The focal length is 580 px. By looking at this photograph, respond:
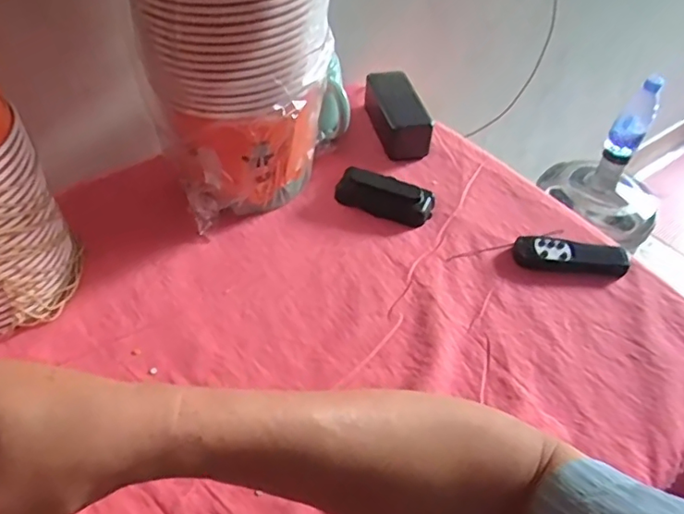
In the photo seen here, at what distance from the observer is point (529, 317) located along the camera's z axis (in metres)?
0.56

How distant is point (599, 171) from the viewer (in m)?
1.35

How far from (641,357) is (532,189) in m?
0.23

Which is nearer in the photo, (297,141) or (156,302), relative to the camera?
(156,302)

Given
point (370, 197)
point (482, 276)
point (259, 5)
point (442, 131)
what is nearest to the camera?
point (259, 5)

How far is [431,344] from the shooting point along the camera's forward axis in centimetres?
51.9

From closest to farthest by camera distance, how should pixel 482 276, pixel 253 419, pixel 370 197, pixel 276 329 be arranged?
1. pixel 253 419
2. pixel 276 329
3. pixel 482 276
4. pixel 370 197

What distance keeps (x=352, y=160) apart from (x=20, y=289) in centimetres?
38.8

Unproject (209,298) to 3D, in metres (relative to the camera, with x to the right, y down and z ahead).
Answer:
(-0.126, 0.039, 0.545)

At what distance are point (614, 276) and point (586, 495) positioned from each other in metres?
0.34

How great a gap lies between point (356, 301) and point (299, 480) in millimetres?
256

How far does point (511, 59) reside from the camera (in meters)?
0.94

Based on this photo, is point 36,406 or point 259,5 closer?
point 36,406

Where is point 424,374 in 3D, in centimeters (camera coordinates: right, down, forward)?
(7.2, 10.2, 50.0)

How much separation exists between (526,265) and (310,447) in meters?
0.38

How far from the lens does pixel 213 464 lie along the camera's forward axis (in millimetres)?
281

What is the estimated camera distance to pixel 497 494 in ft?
1.12

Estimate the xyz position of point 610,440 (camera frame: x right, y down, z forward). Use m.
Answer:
(0.221, 0.151, 0.474)

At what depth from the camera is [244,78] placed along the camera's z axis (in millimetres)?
494

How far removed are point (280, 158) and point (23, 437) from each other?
402mm

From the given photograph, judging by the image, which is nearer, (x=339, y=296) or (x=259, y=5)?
(x=259, y=5)

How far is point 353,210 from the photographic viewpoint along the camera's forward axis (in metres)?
0.65

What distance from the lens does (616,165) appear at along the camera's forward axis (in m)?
1.30
